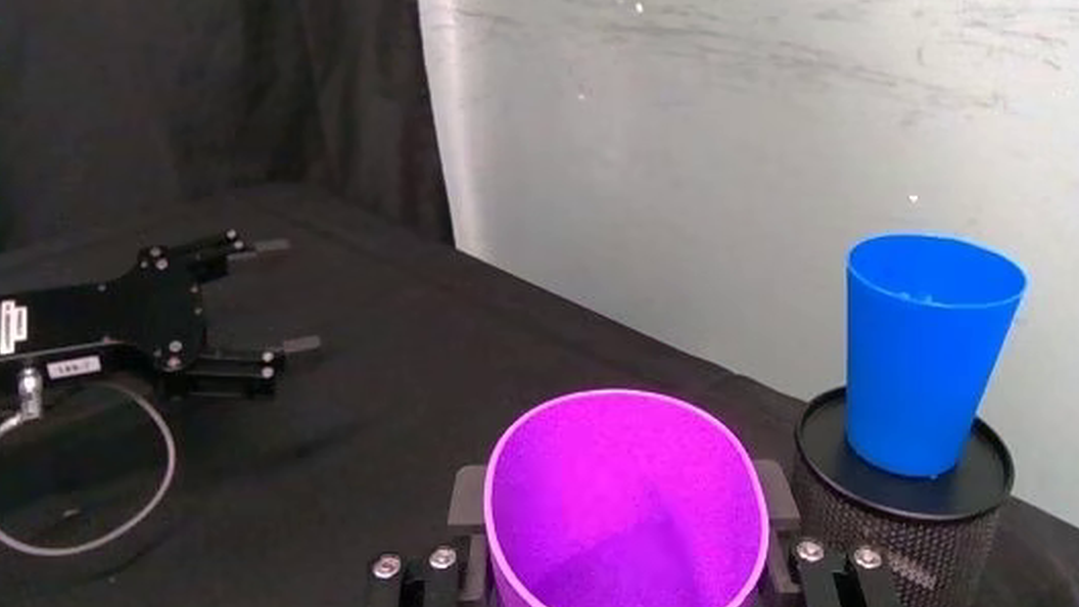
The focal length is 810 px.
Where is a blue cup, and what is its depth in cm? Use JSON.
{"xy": [941, 356], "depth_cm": 28.3}
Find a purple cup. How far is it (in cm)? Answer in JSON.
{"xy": [628, 530], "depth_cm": 17.1}
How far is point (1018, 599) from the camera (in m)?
0.370
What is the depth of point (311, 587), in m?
0.387
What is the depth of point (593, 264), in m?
1.047
